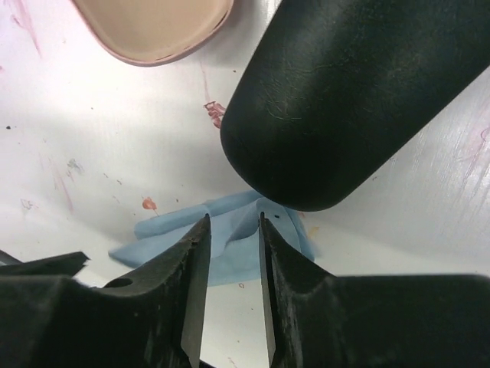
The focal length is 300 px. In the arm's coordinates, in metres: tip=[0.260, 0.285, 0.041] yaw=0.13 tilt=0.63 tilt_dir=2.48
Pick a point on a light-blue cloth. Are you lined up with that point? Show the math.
Light-blue cloth: at (233, 214)
Going straight down, the gripper lands at: (256, 203)
Gap right in the image ≈ -0.014 m
Gap up in the image ≈ -0.010 m
Image right, in the arm's axes = (cos(yaw), sin(yaw)) = (cos(0.13), sin(0.13)) = (0.992, 0.130)
Image up, in the arm's axes = (-sin(yaw), cos(yaw)) = (-0.130, 0.992)
Move = gap right · image right + gap up · image up = -0.014 · (0.992, 0.130) + (-0.010) · (-0.130, 0.992) = (-0.013, -0.012) m
Target = tip + move = (0.260, 0.285) + (-0.013, -0.012) = (0.247, 0.273) m
Distance to move = √((-0.013)² + (-0.012)²) = 0.018 m
Lined up (within 0.02 m)? 0.018 < 0.02, so yes
